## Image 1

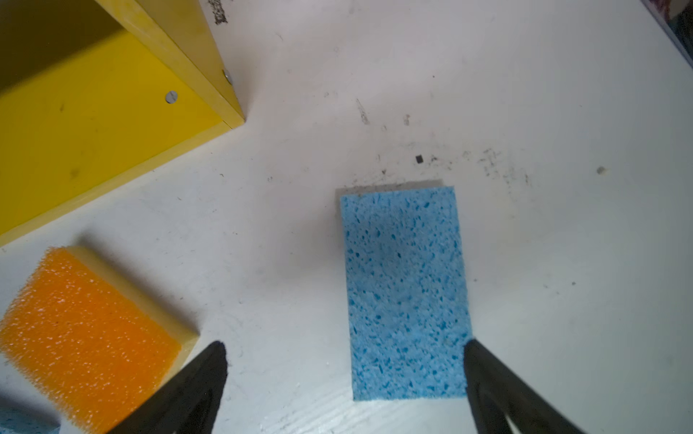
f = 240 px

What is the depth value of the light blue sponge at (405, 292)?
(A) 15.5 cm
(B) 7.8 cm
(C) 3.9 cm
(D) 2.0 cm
(A) 15.5 cm
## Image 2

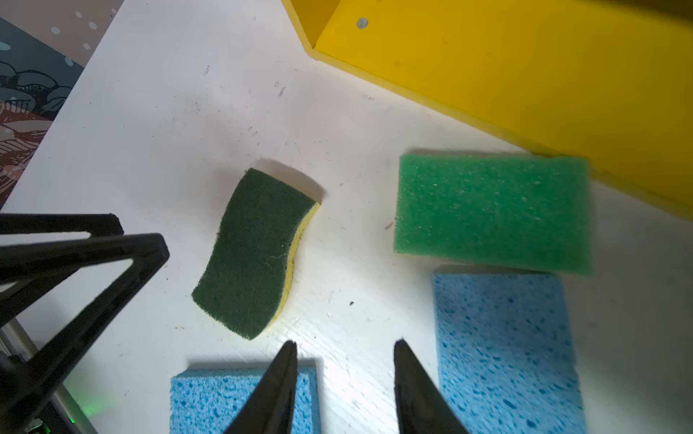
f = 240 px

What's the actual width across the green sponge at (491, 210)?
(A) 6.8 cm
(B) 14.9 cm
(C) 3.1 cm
(A) 6.8 cm
